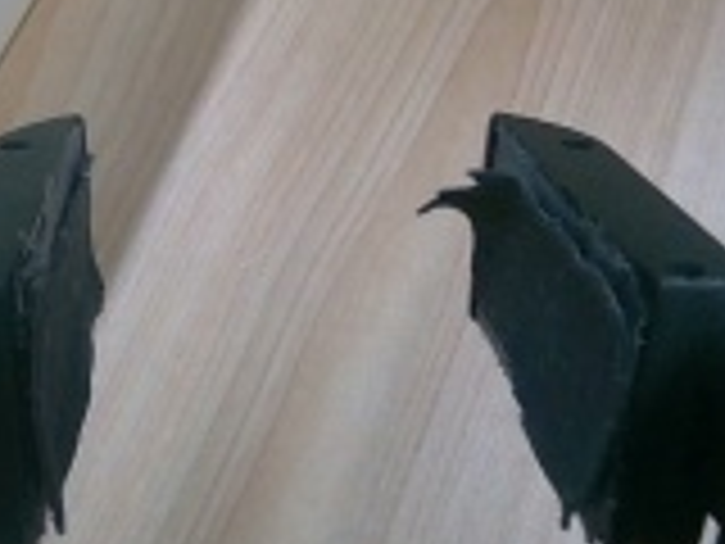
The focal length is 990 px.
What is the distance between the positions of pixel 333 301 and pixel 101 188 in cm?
5.1

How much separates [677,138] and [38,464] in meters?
0.161

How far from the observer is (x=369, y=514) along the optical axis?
0.175m

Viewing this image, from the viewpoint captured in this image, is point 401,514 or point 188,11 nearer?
point 401,514

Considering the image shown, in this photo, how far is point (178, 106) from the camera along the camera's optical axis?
0.650 feet

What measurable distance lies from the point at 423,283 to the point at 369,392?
0.024 metres

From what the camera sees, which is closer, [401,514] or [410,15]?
[401,514]

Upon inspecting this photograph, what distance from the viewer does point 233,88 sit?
0.659ft

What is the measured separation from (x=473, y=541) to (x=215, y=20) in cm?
11.5

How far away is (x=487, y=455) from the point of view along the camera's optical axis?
0.181 metres

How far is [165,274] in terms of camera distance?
0.186 m

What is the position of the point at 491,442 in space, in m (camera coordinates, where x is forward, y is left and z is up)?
(0.182, -0.022, -0.030)

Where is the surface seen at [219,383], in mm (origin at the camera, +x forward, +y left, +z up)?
(180, 26, -20)

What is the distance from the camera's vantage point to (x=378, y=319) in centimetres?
18.7

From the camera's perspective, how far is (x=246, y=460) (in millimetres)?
176

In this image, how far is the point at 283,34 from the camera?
8.12 inches

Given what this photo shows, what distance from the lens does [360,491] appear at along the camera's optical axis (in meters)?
0.176

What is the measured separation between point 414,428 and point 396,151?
5.5 centimetres

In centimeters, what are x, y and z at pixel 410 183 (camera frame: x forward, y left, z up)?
(19.7, -0.9, 1.8)
